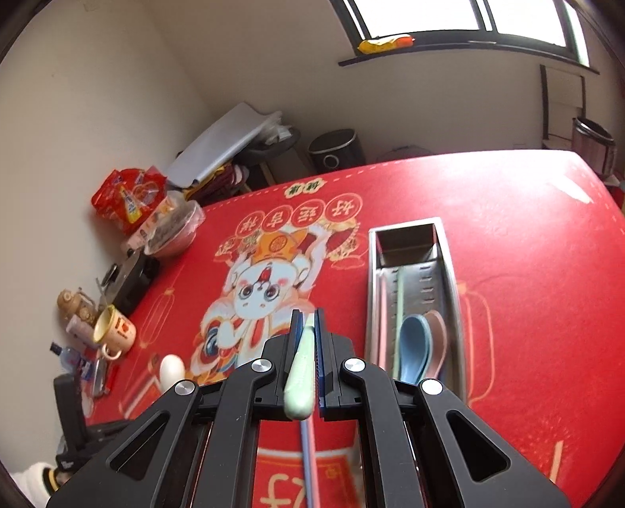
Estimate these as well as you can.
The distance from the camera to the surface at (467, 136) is ninety-four centimetres.
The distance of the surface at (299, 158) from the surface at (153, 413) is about one hundred twenty-seven centimetres.
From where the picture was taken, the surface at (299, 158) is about one hundred twenty centimetres away.
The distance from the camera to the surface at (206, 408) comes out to six centimetres.
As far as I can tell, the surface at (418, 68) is seventy-seven centimetres from the camera.
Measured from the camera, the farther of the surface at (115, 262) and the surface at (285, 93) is the surface at (285, 93).
